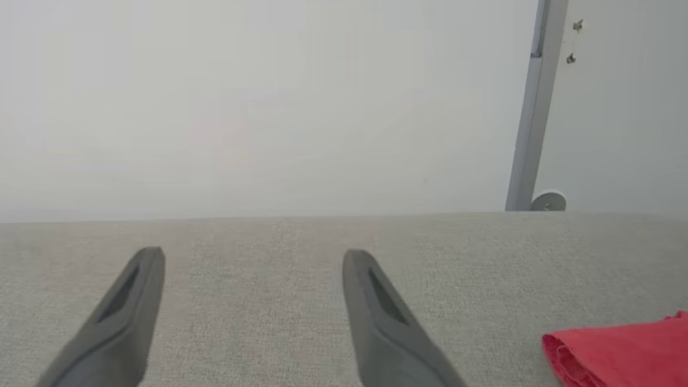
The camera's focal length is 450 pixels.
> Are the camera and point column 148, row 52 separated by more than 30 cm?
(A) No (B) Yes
(B)
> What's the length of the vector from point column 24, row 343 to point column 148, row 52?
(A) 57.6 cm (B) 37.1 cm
(B)
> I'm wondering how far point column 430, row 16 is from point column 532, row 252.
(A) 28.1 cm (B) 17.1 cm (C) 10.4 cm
(A)
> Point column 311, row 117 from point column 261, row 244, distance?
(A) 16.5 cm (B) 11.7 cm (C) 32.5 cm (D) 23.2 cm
(D)
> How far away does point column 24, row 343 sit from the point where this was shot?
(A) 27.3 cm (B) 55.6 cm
(A)
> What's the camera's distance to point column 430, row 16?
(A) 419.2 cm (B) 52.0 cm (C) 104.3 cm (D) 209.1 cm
(B)
